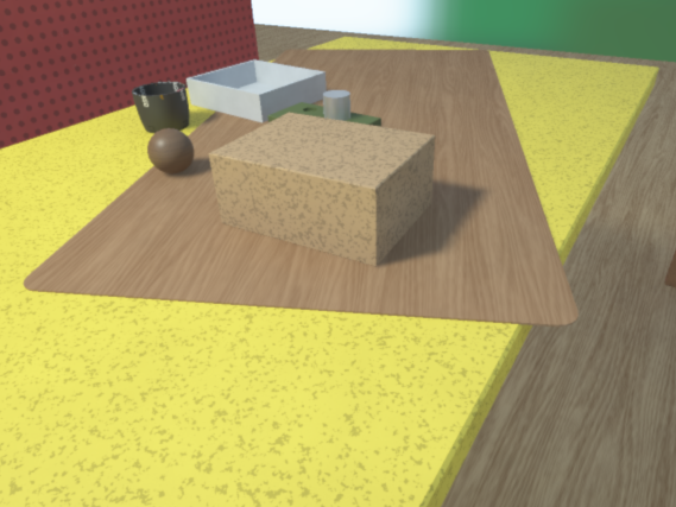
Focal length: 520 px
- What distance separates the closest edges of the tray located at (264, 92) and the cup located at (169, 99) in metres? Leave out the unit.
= 0.037
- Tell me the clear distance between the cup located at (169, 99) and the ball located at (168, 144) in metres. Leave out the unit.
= 0.090
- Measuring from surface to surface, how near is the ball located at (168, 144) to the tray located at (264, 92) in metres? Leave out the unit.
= 0.123
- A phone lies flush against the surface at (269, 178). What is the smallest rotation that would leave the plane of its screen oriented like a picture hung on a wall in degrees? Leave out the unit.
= 0
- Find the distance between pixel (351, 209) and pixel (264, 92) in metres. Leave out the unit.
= 0.308
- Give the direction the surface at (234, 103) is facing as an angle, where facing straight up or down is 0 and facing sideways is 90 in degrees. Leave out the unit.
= 90
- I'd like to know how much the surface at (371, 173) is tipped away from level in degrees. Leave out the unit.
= 0
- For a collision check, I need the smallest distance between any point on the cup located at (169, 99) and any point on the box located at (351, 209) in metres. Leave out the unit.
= 0.185
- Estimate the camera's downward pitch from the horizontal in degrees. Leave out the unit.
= 33
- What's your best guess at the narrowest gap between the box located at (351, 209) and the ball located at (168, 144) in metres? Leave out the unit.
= 0.084
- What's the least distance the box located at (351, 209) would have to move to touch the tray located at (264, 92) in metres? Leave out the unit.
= 0.151
